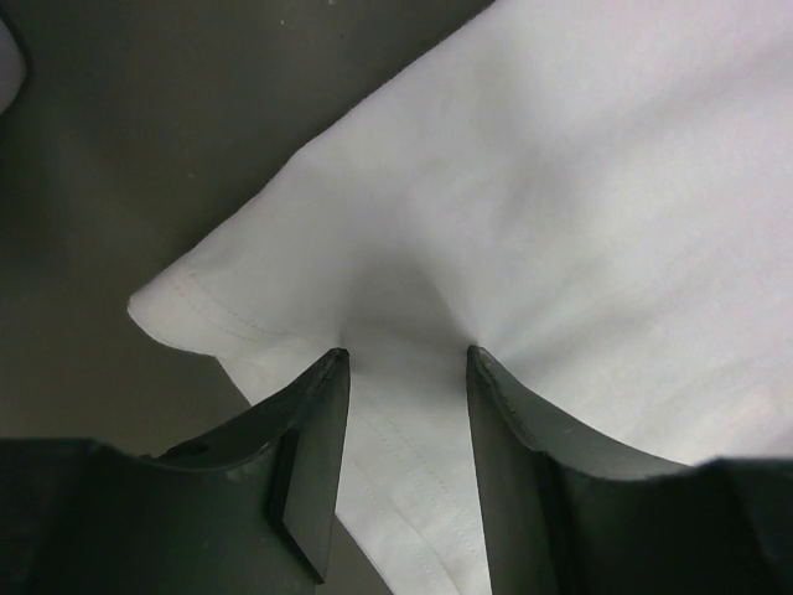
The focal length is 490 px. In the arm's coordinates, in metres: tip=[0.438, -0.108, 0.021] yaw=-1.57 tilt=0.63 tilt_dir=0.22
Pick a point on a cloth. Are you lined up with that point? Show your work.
Cloth: pixel (560, 195)
Where the gripper would land if lowered straight down: (406, 358)
Offset right in the picture ~ 0.042 m
Offset up in the picture ~ 0.049 m
Picture right, in the arm's axes = (cos(yaw), sin(yaw)) = (cos(-1.57), sin(-1.57)) = (0.001, -1.000)
Picture up, in the arm's axes = (-sin(yaw), cos(yaw)) = (1.000, 0.001)
Move = offset right * picture right + offset up * picture up = 0.042 * (0.001, -1.000) + 0.049 * (1.000, 0.001) = (0.049, -0.042) m
Target = tip + move = (0.438, -0.108) + (0.049, -0.042) = (0.487, -0.150) m
Length of the move = sqrt(0.049**2 + (-0.042)**2) = 0.065 m
Lined up (within 0.02 m)? 0.065 >= 0.02, so no
